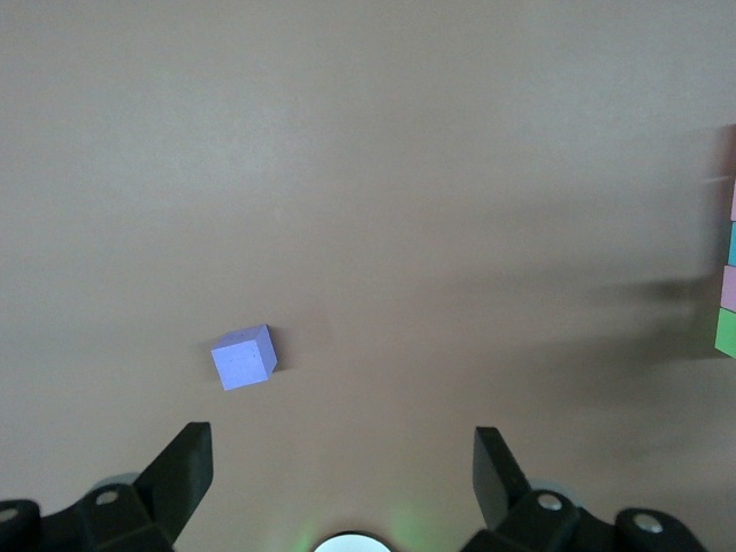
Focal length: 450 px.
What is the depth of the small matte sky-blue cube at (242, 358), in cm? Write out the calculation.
Actual size: about 7.5 cm
Edges: (216, 366), (272, 349)
Apparent size = sqrt((272 - 216)^2 + (366 - 349)^2) = 59 px
Depth = focal length * actual size / apparent size = 450 * 7.5 / 59 = 57.2 cm
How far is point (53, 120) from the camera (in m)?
0.562
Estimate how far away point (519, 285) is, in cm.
61.1
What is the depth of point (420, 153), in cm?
57.0
